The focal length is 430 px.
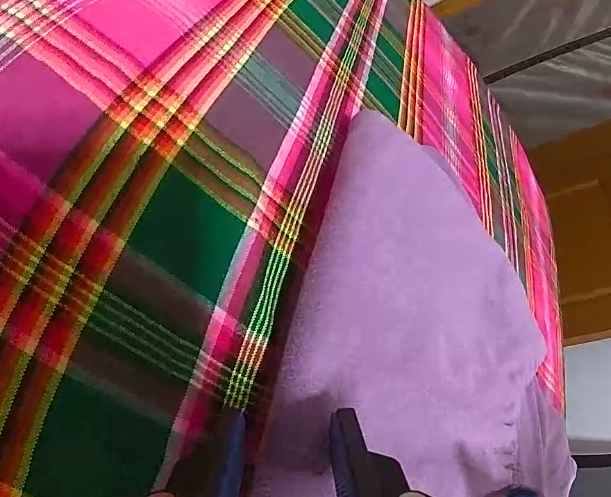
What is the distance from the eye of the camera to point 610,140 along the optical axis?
142.3 cm

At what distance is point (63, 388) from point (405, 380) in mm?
131

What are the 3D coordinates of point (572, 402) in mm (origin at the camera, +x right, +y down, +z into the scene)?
(863, 456, 1096)

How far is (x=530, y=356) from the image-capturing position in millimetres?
253

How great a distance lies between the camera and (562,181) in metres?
1.48

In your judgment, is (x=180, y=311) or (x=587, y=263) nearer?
(x=180, y=311)

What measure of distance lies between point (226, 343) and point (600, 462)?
1252 mm

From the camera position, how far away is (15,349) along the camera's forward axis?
0.293 ft

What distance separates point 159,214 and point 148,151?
0.02 meters

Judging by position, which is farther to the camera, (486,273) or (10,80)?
(486,273)

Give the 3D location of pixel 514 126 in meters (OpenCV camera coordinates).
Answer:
(0.958, -0.592, 1.744)

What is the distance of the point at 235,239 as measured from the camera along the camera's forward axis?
15.6 centimetres

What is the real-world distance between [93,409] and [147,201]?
69mm

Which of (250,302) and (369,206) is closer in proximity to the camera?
(250,302)

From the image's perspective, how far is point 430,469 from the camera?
167 mm

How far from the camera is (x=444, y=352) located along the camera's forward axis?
19.1 cm

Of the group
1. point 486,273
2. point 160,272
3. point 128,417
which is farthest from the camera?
point 486,273

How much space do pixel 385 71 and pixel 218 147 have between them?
0.21 meters

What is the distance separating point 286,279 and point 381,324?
0.137 feet

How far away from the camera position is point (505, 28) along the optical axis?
4.626 ft

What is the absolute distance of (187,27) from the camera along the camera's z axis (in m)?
0.17

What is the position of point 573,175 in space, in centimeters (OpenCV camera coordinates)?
(107.7, -33.0, 145.7)

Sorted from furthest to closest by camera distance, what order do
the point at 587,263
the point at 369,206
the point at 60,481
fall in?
the point at 587,263, the point at 369,206, the point at 60,481
